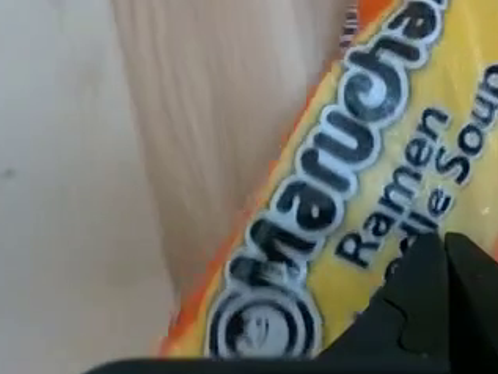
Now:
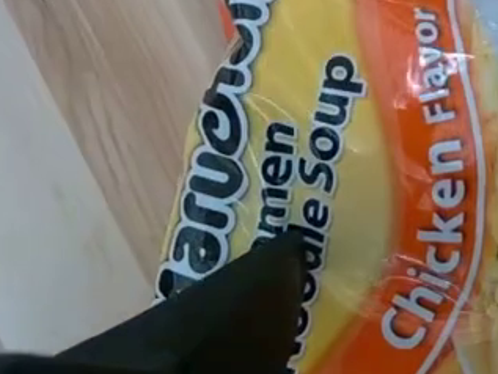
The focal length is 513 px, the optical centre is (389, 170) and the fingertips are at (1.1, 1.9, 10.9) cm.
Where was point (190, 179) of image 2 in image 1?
[315, 135]
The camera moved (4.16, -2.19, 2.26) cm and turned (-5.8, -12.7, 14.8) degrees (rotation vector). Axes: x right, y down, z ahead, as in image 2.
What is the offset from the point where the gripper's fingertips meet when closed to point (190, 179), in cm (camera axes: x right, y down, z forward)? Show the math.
Match in image 1: (315, 135)
Lens distortion: small
Without the rotation = (315, 135) rotated by (5.8, 12.7, -14.8) degrees = (415, 89)
Shift in x = 415 − 190 = 225 px
Pixels from centre = 415 − 389 = 26 px
Depth = (focal length × move right − pixels from centre × move ahead) ÷ shift = (513 × 4.16 − 26 × 2.26) ÷ 225 = (2134.08 − 58.76) ÷ 225 = 2075.32 ÷ 225 = 9.2 cm
Right of the camera = (x − centre x) × depth ÷ focal length = (190 − 389) × 9.2 ÷ 513 = -3.6 cm
Down from the camera = (y − centre y) × depth ÷ focal length = (179 − 170) × 9.2 ÷ 513 = 0.2 cm
From the fingertips = (right, down, depth) − fingertips = (-3.6, 0.2, 9.2) − (1.1, 1.9, 10.9) = (-4.7, -1.7, -1.7) cm
Would closing now pinch that exact spot? no
